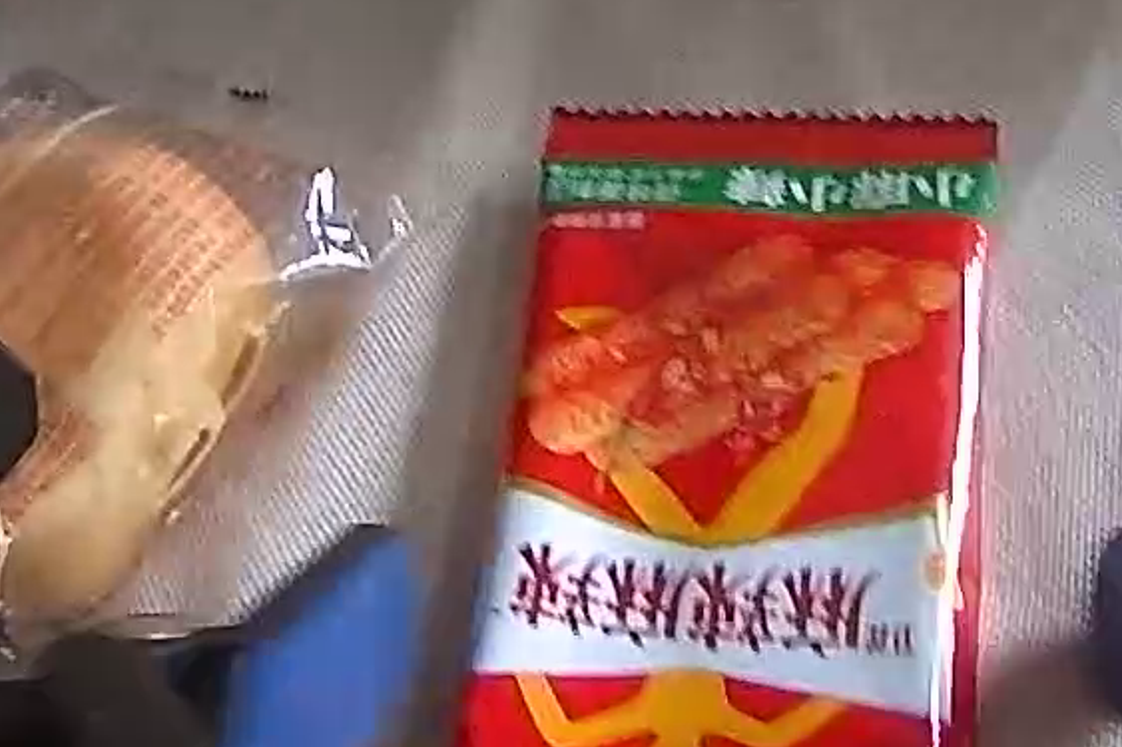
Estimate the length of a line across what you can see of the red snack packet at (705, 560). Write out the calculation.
Physical size ~ 5.5 cm
Opposite edges: (492, 552), (980, 571)
Apparent size = sqrt((980 - 492)**2 + (571 - 552)**2) = 488 px
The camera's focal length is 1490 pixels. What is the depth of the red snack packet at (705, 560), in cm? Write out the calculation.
Depth = focal length * physical size / apparent size = 1490 * 5.5 / 488 = 16.8 cm
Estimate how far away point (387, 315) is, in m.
0.21
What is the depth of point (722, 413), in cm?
17.0
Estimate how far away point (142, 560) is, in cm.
18.1
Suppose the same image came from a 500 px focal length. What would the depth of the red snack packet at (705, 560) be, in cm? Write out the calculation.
Depth = focal length * physical size / apparent size = 500 * 5.5 / 488 = 5.6 cm
